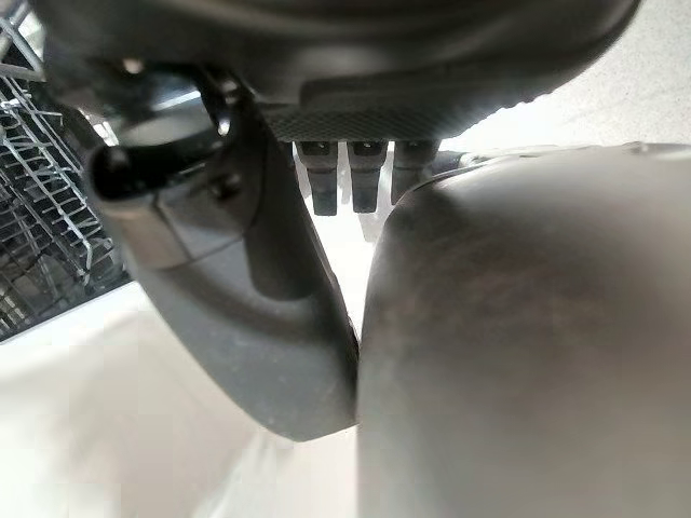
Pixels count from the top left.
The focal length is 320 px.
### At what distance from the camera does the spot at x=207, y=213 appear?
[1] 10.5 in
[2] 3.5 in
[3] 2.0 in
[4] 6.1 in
3

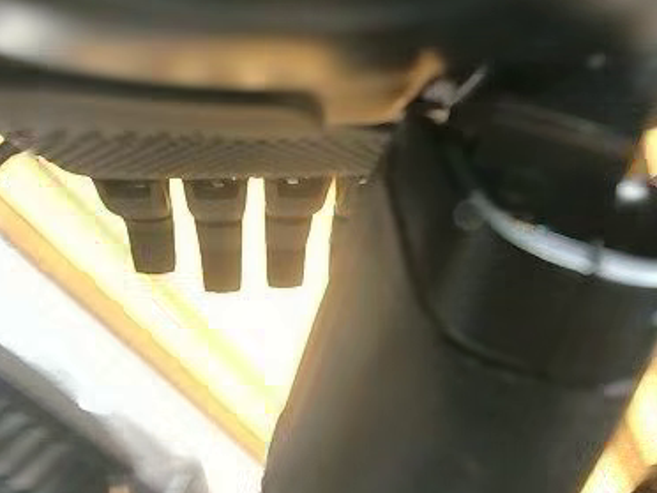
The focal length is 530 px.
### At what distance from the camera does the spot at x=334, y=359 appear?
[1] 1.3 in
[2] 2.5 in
2

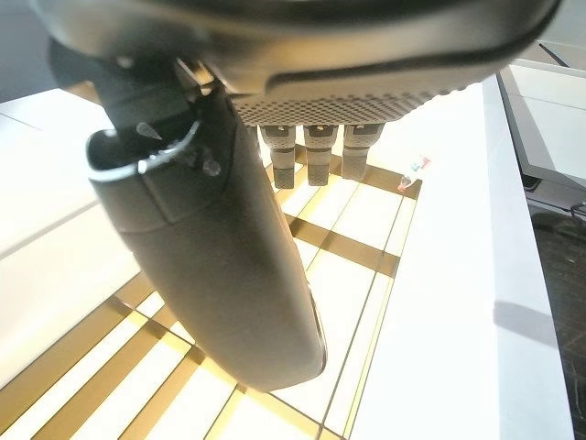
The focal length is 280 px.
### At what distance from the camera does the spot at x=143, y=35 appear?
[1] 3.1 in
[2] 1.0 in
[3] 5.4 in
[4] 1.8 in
4

